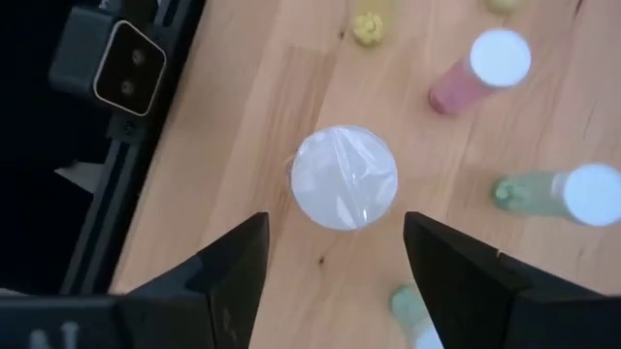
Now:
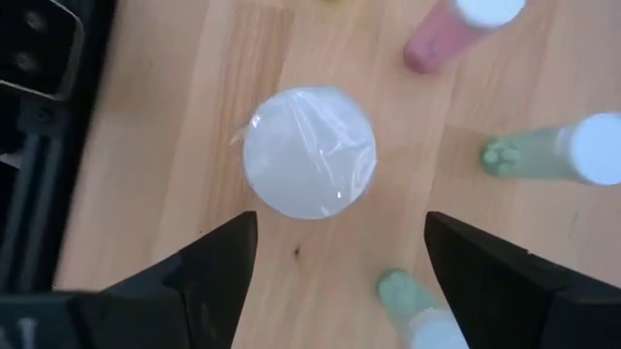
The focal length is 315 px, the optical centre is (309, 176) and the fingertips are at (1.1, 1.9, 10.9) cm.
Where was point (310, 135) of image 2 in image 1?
[345, 162]
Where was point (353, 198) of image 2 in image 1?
[376, 216]
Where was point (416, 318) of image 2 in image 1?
[417, 326]
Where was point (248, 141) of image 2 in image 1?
[297, 164]
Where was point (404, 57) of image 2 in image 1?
[428, 99]
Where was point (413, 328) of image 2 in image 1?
[415, 335]
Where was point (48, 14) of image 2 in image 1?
[146, 51]
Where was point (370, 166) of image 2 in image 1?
[392, 192]
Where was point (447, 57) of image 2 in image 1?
[465, 104]
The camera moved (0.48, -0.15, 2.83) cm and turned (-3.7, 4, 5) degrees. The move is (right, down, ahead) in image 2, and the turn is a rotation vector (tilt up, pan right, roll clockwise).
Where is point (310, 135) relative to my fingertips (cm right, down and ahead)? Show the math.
Same point in image 1: (345, 162)
Lens distortion: small
Without the rotation = (345, 162) rotated by (3.7, -4, -5) degrees = (321, 140)
Shift in x = 321 - 310 = 11 px
Pixels from centre = 321 - 309 = 12 px
Depth = (focal length * move right - pixels from centre * move ahead) / shift = (315 * 0.48 - 12 * 2.83) / 11 = (151.2 - 33.96) / 11 = 117.24 / 11 = 10.7 cm
Right of the camera = (x - centre x) * depth / focal length = (310 - 309) * 10.7 / 315 = 0.0 cm
Down from the camera = (y - centre y) * depth / focal length = (135 - 176) * 10.7 / 315 = -1.4 cm
From the fingertips = (right, down, depth) - fingertips = (0.0, -1.4, 10.7) - (1.1, 1.9, 10.9) = (-1.1, -3.3, -0.2) cm
Between the fingers? no
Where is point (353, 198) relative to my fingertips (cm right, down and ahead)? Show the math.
Same point in image 1: (376, 216)
Lens distortion: small
Without the rotation = (376, 216) rotated by (3.7, -4, -5) degrees = (355, 190)
Shift in y = 190 - 198 = -8 px, too small to triangulate
Estimated depth: about 10.5 cm
Right of the camera = (x - centre x) * depth / focal length = (353 - 309) * 10.5 / 315 = 1.5 cm
Down from the camera = (y - centre y) * depth / focal length = (198 - 176) * 10.5 / 315 = 0.7 cm
From the fingertips = (right, down, depth) - fingertips = (1.5, 0.7, 10.5) - (1.1, 1.9, 10.9) = (0.4, -1.2, -0.4) cm
Between the fingers? maybe
